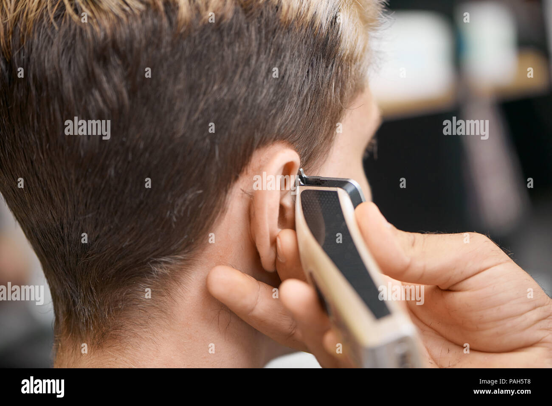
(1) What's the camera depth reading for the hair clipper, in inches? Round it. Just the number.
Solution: 10
